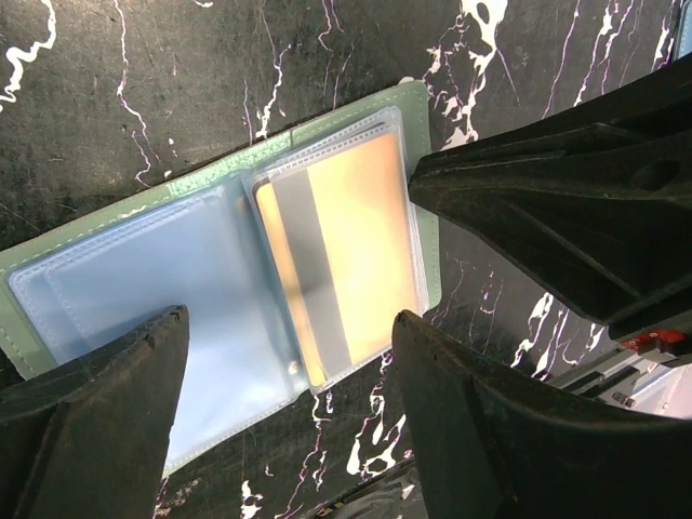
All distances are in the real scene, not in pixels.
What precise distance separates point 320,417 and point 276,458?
27 mm

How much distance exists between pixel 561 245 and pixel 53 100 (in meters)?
0.15

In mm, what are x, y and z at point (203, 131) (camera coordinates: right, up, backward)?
(-42, 37, -133)

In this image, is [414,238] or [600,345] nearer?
[414,238]

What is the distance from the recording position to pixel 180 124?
0.13m

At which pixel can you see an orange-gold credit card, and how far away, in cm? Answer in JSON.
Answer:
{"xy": [353, 254], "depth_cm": 17.3}

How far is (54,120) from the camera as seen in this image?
108 mm

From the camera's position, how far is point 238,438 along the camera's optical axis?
0.19 m

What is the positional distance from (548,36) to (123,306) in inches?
8.25

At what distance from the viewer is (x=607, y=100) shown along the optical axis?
0.462ft

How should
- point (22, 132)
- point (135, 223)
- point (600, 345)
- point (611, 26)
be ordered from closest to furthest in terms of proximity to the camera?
point (22, 132) → point (135, 223) → point (611, 26) → point (600, 345)

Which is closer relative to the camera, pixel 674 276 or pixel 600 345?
pixel 674 276

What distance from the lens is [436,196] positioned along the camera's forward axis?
166 millimetres

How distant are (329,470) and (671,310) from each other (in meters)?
0.17

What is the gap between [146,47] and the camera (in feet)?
0.38

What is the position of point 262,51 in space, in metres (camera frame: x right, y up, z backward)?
(-0.025, 0.061, -0.136)

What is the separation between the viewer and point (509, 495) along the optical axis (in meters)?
0.07

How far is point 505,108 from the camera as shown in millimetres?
218
